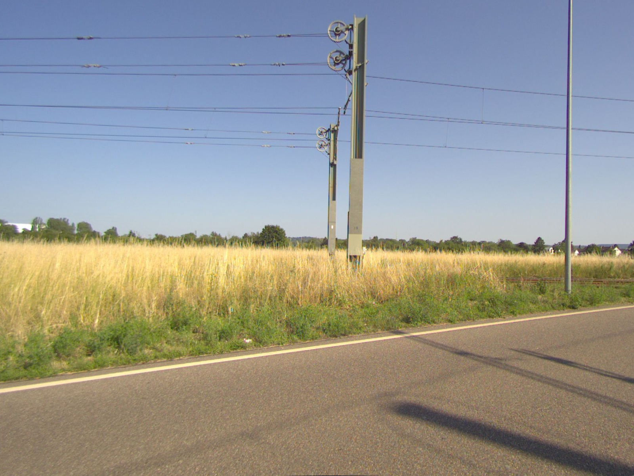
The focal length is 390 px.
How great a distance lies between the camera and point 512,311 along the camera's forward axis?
7972 millimetres

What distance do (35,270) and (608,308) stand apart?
1174 centimetres

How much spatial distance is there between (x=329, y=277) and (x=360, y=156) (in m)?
3.81

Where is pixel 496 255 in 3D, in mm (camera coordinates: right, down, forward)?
(9682, 897, 20539)

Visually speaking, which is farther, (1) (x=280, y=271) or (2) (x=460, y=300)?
(1) (x=280, y=271)

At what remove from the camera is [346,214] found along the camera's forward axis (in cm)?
1046

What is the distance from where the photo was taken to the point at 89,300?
614cm

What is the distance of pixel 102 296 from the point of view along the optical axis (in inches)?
261

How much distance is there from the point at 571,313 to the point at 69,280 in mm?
10019

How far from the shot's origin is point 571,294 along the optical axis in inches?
352

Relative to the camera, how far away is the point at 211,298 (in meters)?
7.23

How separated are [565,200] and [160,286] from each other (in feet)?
33.3

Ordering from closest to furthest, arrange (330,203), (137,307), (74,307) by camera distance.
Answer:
(74,307) < (137,307) < (330,203)

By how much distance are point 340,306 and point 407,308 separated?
1.41 meters

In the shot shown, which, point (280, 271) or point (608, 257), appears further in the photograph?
point (608, 257)

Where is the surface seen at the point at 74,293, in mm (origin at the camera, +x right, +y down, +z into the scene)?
(-4003, 886, 6659)

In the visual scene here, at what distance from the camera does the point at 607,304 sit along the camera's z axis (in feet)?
29.7

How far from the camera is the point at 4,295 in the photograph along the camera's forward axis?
628 cm

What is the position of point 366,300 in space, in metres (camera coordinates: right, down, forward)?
(1.04, 1.24, 8.06)

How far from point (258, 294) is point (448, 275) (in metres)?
5.05

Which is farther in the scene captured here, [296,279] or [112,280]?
[296,279]

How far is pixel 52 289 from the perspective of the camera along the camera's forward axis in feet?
20.9

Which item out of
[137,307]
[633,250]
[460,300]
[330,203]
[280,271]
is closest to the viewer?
[137,307]
